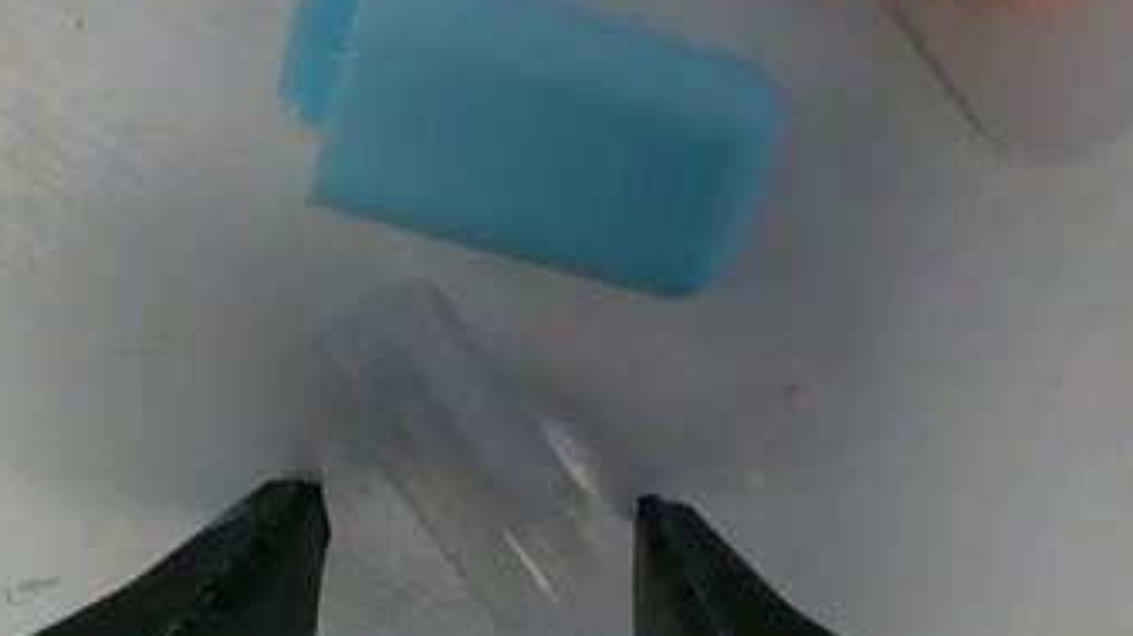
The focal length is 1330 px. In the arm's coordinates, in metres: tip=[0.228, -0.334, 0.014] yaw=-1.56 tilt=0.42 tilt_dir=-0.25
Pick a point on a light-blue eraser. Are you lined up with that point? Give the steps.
Light-blue eraser: at (502, 120)
Where the gripper would land: (465, 504)
Gap right in the image ≈ 0.004 m
Gap up in the image ≈ 0.050 m
Image right, in the arm's axes = (cos(yaw), sin(yaw)) = (cos(-1.56), sin(-1.56)) = (0.011, -1.000)
Image up, in the arm's axes = (-sin(yaw), cos(yaw)) = (1.000, 0.011)
Move = gap right × image right + gap up × image up = 0.004 × (0.011, -1.000) + 0.050 × (1.000, 0.011) = (0.050, -0.003) m
Goal = tip + move = (0.228, -0.334) + (0.050, -0.003) = (0.278, -0.337) m
Length of the move = √(0.050² + (-0.003)²) = 0.050 m
Lined up (within 0.02 m)? 0.050 ≥ 0.02, so no
